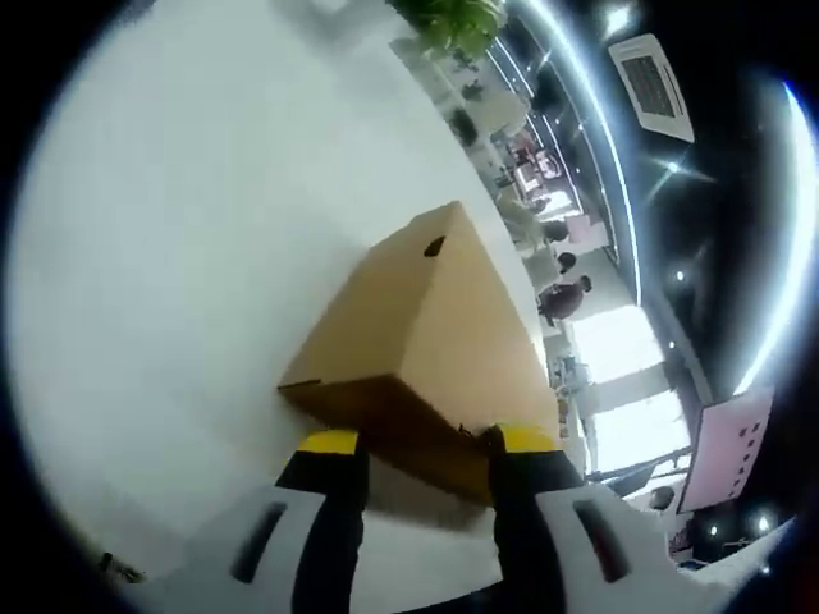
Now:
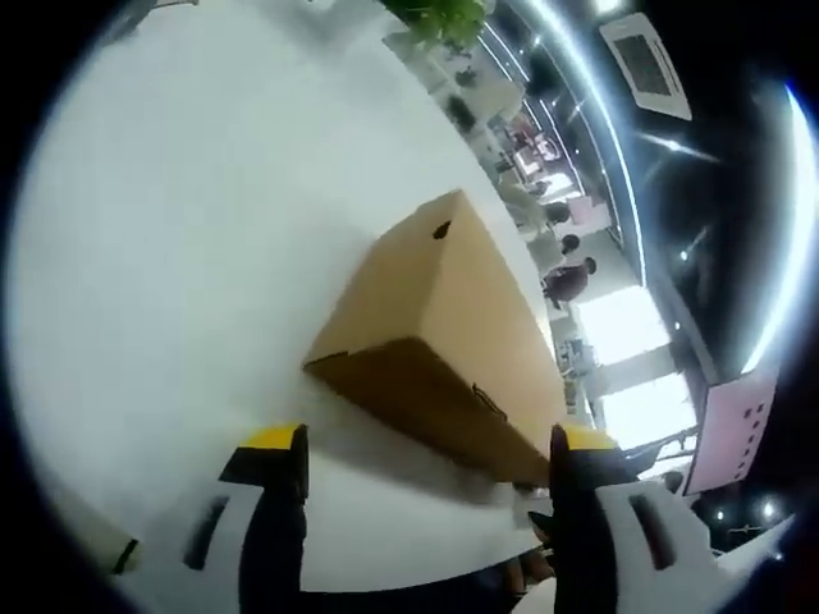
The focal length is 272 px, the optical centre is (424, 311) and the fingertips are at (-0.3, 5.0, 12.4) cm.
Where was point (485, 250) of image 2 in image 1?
[480, 266]
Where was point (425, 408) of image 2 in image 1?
[408, 441]
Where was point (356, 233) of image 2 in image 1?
[345, 243]
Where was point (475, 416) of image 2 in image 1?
[460, 450]
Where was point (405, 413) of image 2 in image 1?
[386, 444]
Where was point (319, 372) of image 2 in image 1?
[295, 399]
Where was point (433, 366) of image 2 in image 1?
[415, 404]
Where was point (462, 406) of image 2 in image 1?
[446, 440]
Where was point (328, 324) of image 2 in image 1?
[304, 347]
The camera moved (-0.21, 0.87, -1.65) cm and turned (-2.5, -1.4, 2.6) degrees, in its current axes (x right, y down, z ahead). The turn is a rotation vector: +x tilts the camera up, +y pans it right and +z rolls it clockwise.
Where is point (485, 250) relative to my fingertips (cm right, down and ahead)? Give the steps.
Match in image 1: (480, 266)
Lens distortion: small
Corrected for the turn = (480, 266) rotated by (2.5, 1.4, -2.6) degrees = (485, 251)
Disparity in y = 251 - 250 = 1 px, too small to triangulate
Depth by eye ≈ 20.0 cm
Right of the camera ≈ 4.7 cm
Down from the camera ≈ -4.7 cm
Offset = (right, down, depth) - fingertips = (4.7, -4.7, 20.0) - (-0.3, 5.0, 12.4) = (5.0, -9.7, 7.6) cm
Between the fingers? no
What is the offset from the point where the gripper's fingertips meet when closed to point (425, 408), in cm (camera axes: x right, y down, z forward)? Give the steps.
Match in image 1: (408, 441)
Lens distortion: too large to triangulate
Depth by eye ≈ 15.0 cm
Right of the camera ≈ 0.1 cm
Down from the camera ≈ 5.6 cm
Offset = (right, down, depth) - fingertips = (0.1, 5.6, 15.0) - (-0.3, 5.0, 12.4) = (0.4, 0.6, 2.6) cm
Between the fingers? no
